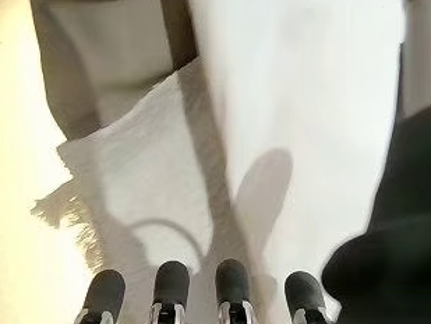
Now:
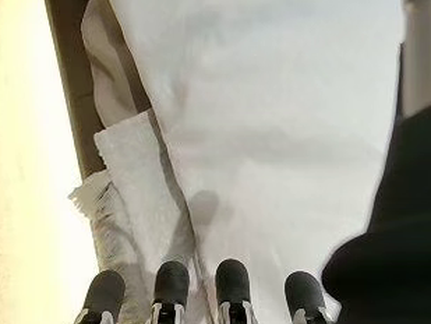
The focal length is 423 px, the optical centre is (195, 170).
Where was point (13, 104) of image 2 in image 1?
[26, 125]
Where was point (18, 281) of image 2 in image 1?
[38, 296]
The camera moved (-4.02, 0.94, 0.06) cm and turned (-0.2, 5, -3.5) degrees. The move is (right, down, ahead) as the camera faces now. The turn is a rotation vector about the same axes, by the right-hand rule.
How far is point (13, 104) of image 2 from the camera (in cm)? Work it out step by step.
In image 1: (26, 125)
Lens distortion: small
With the camera's turn undone = (26, 125) rotated by (0.2, -5, 3.5) degrees = (-15, 110)
Shift in x = -15 - 13 = -28 px
Pixels from centre = -15 - 195 = -210 px
Depth = (focal length * move right - pixels from centre * move ahead) / shift = (423 * (-4.02) - (-210) * 0.06) / (-28) = (-1700.46 - (-12.6)) / (-28) = -1687.86 / (-28) = 60.3 cm
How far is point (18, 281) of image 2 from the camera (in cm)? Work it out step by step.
In image 1: (38, 296)
Lens distortion: small
With the camera's turn undone = (38, 296) rotated by (0.2, -5, 3.5) degrees = (-13, 288)
Shift in x = -13 - 18 = -31 px
Pixels from centre = -13 - 195 = -208 px
Depth = (focal length * move right - pixels from centre * move ahead) / shift = (423 * (-4.02) - (-208) * 0.06) / (-31) = (-1700.46 - (-12.48)) / (-31) = -1687.98 / (-31) = 54.5 cm
